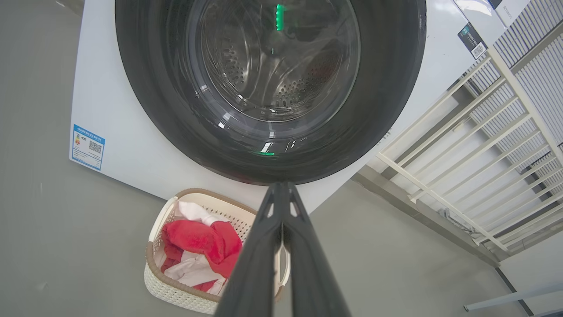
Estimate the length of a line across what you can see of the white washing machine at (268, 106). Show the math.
Physical span ≈ 70.9 cm
Opposite edges: (72, 106), (429, 106)
Apparent span = 429 − 72 = 357 px
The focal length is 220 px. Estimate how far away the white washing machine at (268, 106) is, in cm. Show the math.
Distance = focal length × physical span ÷ apparent span = 220 × 70.9 ÷ 357 = 43.7 cm
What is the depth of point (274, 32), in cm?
38.3
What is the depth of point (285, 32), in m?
0.382
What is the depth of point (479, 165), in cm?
158.3
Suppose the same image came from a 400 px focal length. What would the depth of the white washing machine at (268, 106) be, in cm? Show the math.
Distance = focal length × physical span ÷ apparent span = 400 × 70.9 ÷ 357 = 79.4 cm
